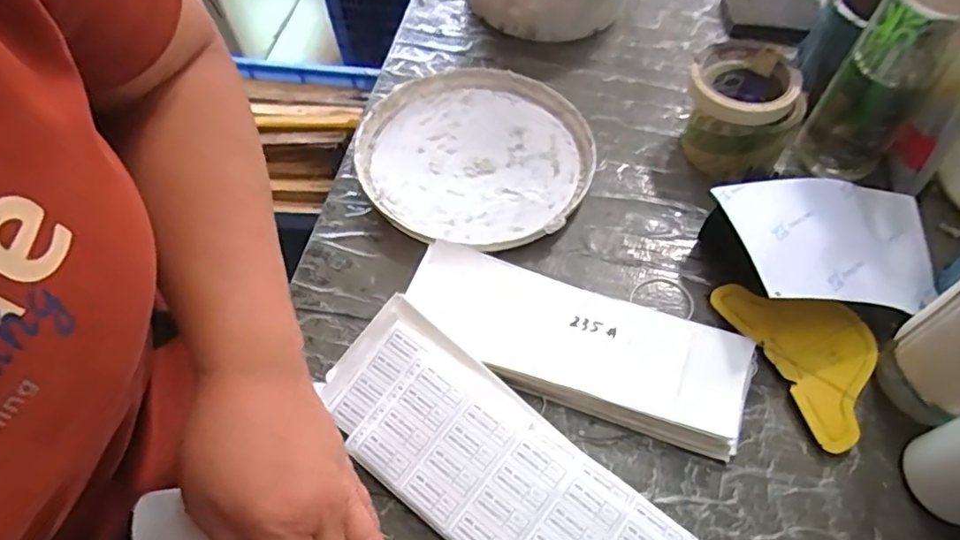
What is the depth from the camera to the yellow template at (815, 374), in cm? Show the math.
Edges: (722, 284), (850, 449)
Actual size parallel to the image plane ≈ 16.2 cm
Size in the image = sqrt((850 - 722)^2 + (449 - 284)^2) = 209 px
Focal length ≈ 580 px
Depth = focal length * actual size / size in the image = 580 * 16.2 / 209 = 45.0 cm
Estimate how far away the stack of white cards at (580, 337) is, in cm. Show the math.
Edges: (406, 290), (744, 402)
Actual size parallel to the image plane ≈ 27.1 cm
Size in the image = sqrt((744 - 406)^2 + (402 - 290)^2) = 356 px
Depth = focal length * actual size / size in the image = 580 * 27.1 / 356 = 44.2 cm
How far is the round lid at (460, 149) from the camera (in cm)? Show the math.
Edges: (353, 160), (596, 160)
Actual size parallel to the image plane ≈ 22.5 cm
Size in the image = 596 - 353 = 243 px
Depth = focal length * actual size / size in the image = 580 * 22.5 / 243 = 53.7 cm
